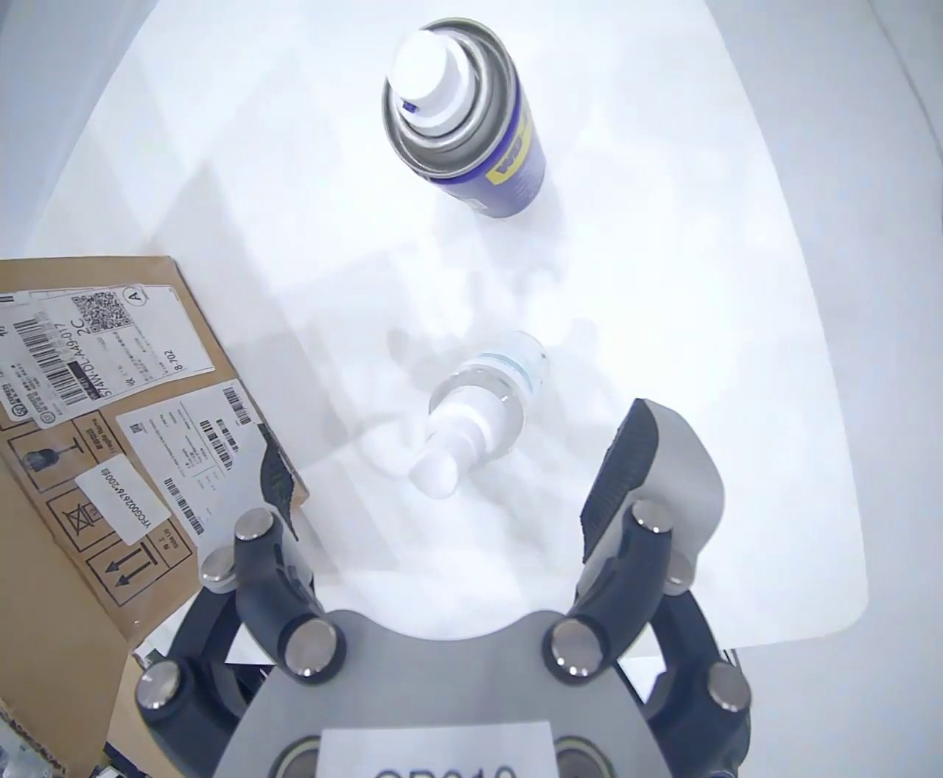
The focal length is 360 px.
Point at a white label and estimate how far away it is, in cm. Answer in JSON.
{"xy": [113, 485], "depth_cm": 18.5}
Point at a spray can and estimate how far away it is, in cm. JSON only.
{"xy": [457, 114], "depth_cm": 10.0}
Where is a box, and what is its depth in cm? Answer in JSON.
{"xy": [93, 598], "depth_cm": 16.3}
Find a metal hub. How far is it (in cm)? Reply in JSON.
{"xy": [158, 684], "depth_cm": 5.9}
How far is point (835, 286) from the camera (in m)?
0.165
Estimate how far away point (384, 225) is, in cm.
22.0
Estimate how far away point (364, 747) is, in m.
0.046
